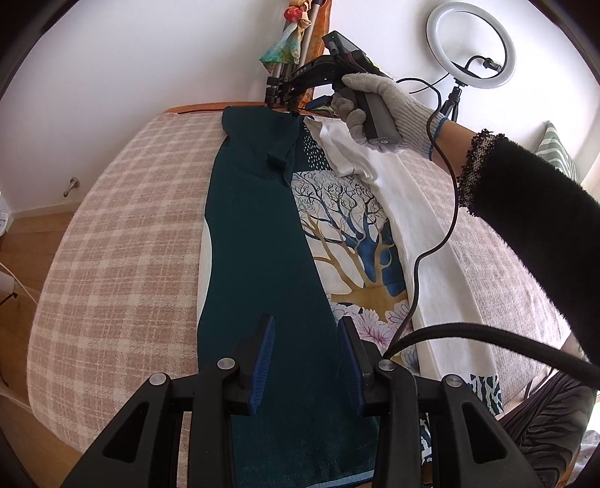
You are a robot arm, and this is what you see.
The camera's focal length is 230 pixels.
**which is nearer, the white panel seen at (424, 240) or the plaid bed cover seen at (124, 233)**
plaid bed cover

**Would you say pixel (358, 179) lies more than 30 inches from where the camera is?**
No.

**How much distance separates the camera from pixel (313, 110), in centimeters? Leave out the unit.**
44.0

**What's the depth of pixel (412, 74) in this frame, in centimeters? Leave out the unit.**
39.4

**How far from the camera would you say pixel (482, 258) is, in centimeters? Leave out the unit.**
26.8

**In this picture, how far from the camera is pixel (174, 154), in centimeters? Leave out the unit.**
28.3

